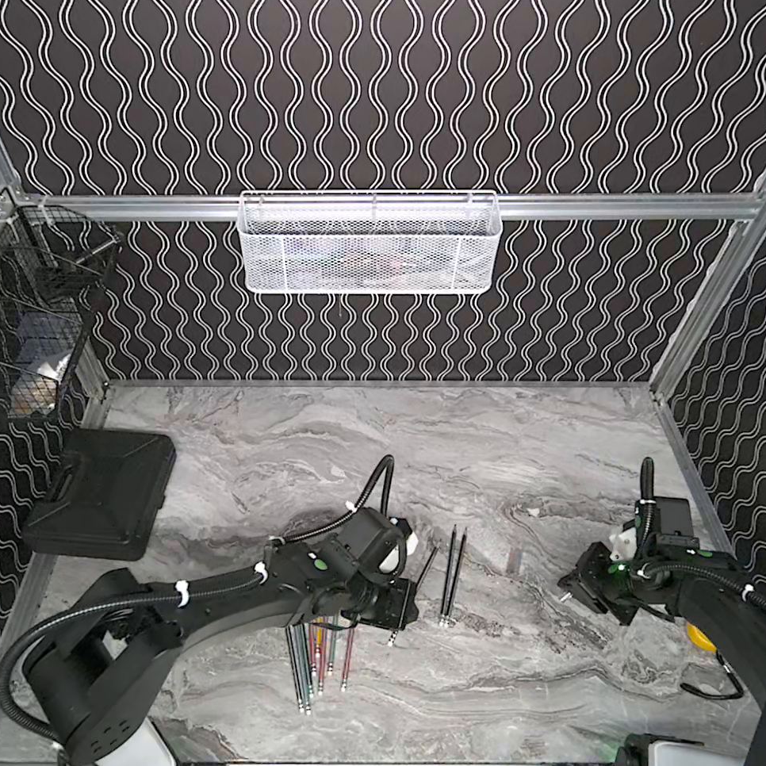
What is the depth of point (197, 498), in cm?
105.7
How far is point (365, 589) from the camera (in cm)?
72.6
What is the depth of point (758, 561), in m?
0.979
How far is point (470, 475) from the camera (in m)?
1.090
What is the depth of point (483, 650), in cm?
88.8
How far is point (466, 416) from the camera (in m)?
1.183
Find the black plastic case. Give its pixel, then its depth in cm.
(112, 483), 100.5 cm
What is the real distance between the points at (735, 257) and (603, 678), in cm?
73.0
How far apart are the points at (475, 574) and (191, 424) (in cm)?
60.8
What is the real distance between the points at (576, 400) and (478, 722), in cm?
67.9
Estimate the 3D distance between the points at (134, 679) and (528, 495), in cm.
78.8
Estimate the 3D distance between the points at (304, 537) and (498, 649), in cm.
38.8
